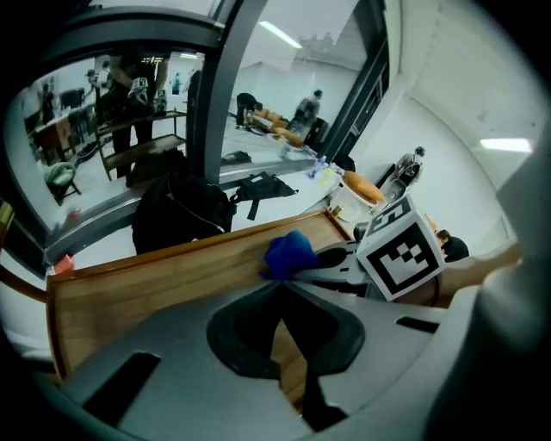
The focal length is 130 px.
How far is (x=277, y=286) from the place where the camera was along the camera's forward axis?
0.097 m

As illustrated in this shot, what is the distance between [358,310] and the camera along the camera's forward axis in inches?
1.96

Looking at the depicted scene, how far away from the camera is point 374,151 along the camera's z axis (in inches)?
77.89

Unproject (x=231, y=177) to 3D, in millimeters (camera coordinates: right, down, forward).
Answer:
(-275, -240, 713)

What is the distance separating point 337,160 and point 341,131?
1.695 feet

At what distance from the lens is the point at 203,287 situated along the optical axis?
15.5 cm

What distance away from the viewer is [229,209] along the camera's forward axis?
0.568 metres

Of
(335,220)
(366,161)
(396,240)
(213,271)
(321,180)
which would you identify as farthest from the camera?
(366,161)

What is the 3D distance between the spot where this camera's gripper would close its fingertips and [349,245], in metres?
0.121

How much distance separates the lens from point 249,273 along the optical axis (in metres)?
0.193

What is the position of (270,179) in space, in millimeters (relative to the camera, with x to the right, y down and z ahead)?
(-48, -249, 798)

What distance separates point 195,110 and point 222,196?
0.392 meters

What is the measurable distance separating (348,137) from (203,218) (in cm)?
244.4

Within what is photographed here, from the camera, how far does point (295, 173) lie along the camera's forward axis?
1195 mm

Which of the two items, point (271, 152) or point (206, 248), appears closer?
point (206, 248)

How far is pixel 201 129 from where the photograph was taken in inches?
15.09

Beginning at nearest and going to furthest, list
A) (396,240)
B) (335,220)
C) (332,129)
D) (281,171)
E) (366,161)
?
(396,240) → (335,220) → (281,171) → (332,129) → (366,161)

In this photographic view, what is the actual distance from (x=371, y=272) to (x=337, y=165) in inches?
82.67

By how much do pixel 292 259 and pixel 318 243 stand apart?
0.117m

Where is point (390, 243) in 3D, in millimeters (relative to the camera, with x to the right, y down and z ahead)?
(91, 20, 86)

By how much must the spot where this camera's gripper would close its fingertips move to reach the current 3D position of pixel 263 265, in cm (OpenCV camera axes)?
(-3.4, 2.5, 10.0)

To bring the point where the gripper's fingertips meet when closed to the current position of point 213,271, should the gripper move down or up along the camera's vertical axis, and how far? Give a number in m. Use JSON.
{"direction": "down", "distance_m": 0.024}

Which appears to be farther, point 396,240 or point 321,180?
point 321,180

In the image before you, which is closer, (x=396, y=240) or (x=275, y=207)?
(x=396, y=240)

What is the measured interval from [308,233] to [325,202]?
1673mm

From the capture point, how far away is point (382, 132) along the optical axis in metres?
1.703

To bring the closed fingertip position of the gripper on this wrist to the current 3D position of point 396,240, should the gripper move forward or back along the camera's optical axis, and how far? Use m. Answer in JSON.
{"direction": "back", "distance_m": 0.027}
